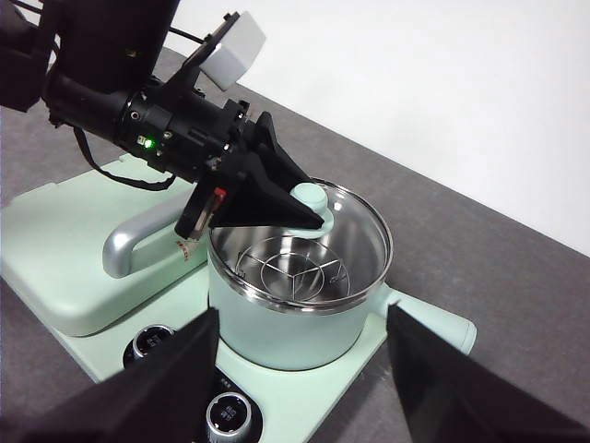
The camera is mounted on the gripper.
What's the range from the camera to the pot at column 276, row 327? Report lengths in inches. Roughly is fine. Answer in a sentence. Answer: The pot at column 276, row 327 appears at a camera distance of 12 inches.
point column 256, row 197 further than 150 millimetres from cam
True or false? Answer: True.
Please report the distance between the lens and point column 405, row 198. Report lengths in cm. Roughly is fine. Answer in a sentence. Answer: The range from the camera to point column 405, row 198 is 66 centimetres.
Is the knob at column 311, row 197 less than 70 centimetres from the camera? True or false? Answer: True.
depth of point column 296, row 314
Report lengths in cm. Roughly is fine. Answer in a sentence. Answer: Along the camera's viewing axis, point column 296, row 314 is 30 centimetres out.
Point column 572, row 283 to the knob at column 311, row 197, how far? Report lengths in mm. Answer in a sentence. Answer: A straight line from point column 572, row 283 to the knob at column 311, row 197 would be 451 millimetres long.
